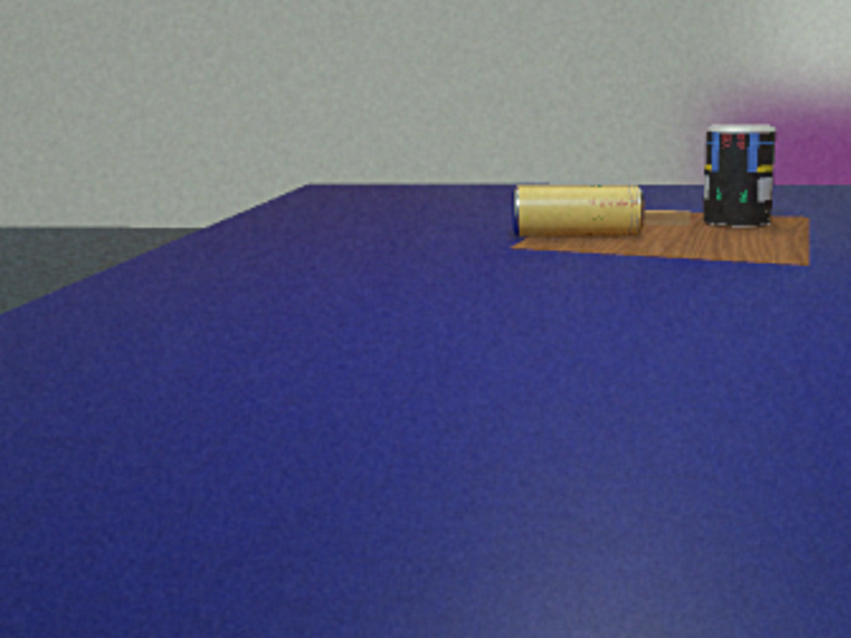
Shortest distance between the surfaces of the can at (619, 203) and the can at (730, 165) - 9 centimeters
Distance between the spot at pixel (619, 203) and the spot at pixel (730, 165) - 14 centimeters
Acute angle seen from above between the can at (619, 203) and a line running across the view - 4°
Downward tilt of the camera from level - 15°
